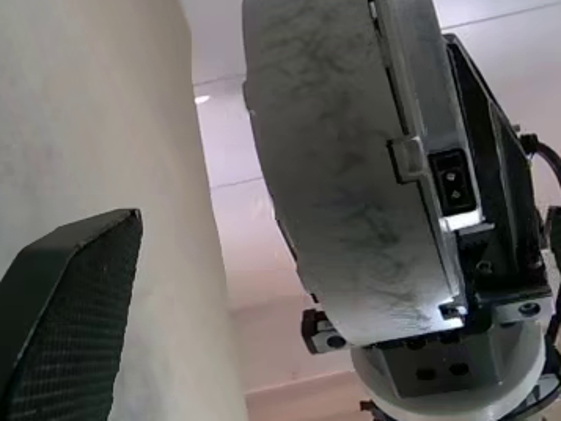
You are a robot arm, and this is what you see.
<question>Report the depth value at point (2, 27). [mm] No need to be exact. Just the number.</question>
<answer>242</answer>
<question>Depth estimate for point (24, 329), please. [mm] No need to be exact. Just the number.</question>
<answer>64</answer>
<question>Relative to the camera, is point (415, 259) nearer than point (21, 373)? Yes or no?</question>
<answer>no</answer>
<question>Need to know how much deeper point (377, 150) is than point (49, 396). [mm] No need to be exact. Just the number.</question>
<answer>27</answer>
